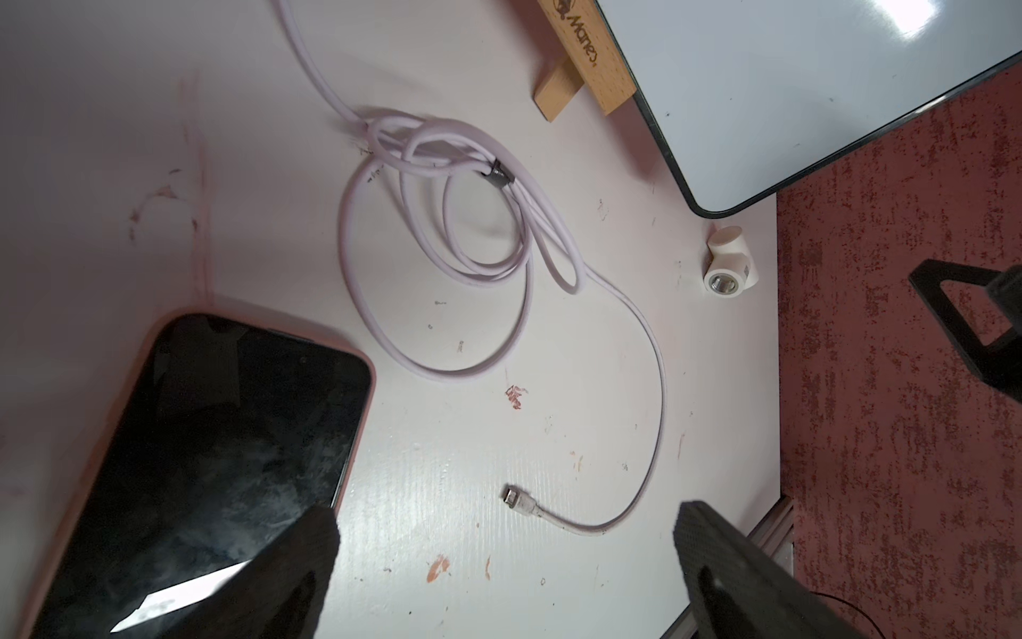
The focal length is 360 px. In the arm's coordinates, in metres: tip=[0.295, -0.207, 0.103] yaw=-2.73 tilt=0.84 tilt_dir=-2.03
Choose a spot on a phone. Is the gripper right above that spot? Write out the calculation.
Phone: pixel (239, 427)
Where the gripper would land: (375, 438)
Gap right in the picture ≈ -0.052 m
Gap up in the picture ≈ 0.016 m
Picture right, in the arm's axes = (cos(yaw), sin(yaw)) = (cos(-2.73), sin(-2.73)) = (-0.916, -0.400)
Picture up, in the arm's axes = (-sin(yaw), cos(yaw)) = (0.400, -0.916)
Move = gap right × picture right + gap up × picture up = -0.052 × (-0.916, -0.400) + 0.016 × (0.400, -0.916) = (0.054, 0.006) m
Goal = tip + move = (0.295, -0.207) + (0.054, 0.006) = (0.349, -0.201) m
Length of the move = √(0.054² + 0.006²) = 0.054 m
Lined up (within 0.02 m)? 0.054 ≥ 0.02, so no
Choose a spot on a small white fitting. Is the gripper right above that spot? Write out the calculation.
Small white fitting: pixel (732, 273)
Where the gripper would land: (375, 438)
Gap right in the picture ≈ 0.365 m
Gap up in the picture ≈ 0.101 m
Picture right, in the arm's axes = (cos(yaw), sin(yaw)) = (cos(-2.73), sin(-2.73)) = (-0.916, -0.400)
Picture up, in the arm's axes = (-sin(yaw), cos(yaw)) = (0.400, -0.916)
Move = gap right × picture right + gap up × picture up = 0.365 × (-0.916, -0.400) + 0.101 × (0.400, -0.916) = (-0.294, -0.239) m
Goal = tip + move = (0.295, -0.207) + (-0.294, -0.239) = (0.001, -0.446) m
Length of the move = √((-0.294)² + (-0.239)²) = 0.379 m
Lined up (within 0.02 m)? 0.379 ≥ 0.02, so no
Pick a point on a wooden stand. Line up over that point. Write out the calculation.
Wooden stand: pixel (591, 65)
Where the gripper would land: (375, 438)
Gap right in the picture ≈ 0.094 m
Gap up in the picture ≈ 0.180 m
Picture right, in the arm's axes = (cos(yaw), sin(yaw)) = (cos(-2.73), sin(-2.73)) = (-0.916, -0.400)
Picture up, in the arm's axes = (-sin(yaw), cos(yaw)) = (0.400, -0.916)
Move = gap right × picture right + gap up × picture up = 0.094 × (-0.916, -0.400) + 0.180 × (0.400, -0.916) = (-0.014, -0.202) m
Goal = tip + move = (0.295, -0.207) + (-0.014, -0.202) = (0.281, -0.409) m
Length of the move = √((-0.014)² + (-0.202)²) = 0.202 m
Lined up already (within 0.02 m)? 0.202 ≥ 0.02, so no
